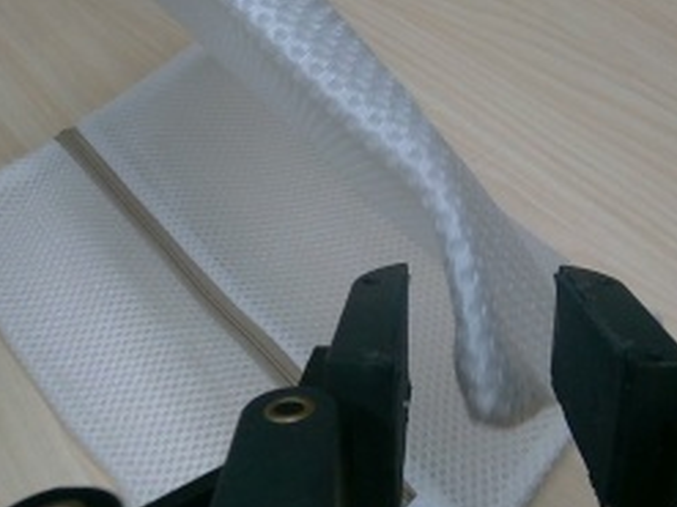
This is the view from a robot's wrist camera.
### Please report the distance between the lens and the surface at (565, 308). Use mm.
89 mm.

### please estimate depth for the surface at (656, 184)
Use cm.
27.6 cm.

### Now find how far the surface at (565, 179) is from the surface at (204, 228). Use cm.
18.3 cm.

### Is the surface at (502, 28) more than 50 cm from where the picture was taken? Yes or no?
No.

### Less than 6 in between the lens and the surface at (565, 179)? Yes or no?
No.

